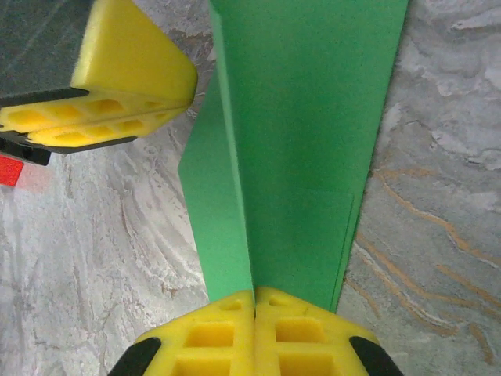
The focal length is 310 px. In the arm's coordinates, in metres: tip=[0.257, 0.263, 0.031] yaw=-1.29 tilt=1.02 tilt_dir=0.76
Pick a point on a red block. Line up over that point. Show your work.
Red block: at (11, 168)
Where the gripper would land: (281, 305)
Offset right in the picture ≈ -0.329 m
Offset up in the picture ≈ 0.154 m
Picture right, in the arm's axes = (cos(yaw), sin(yaw)) = (cos(-1.29), sin(-1.29)) = (0.277, -0.961)
Picture up, in the arm's axes = (-sin(yaw), cos(yaw)) = (0.961, 0.277)
Move = offset right * picture right + offset up * picture up = -0.329 * (0.277, -0.961) + 0.154 * (0.961, 0.277) = (0.057, 0.359) m
New position = tip + move = (0.257, 0.263) + (0.057, 0.359) = (0.314, 0.622) m
Distance to move = sqrt(0.057^2 + 0.359^2) = 0.363 m
Lined up already (within 0.02 m)? 0.363 >= 0.02, so no
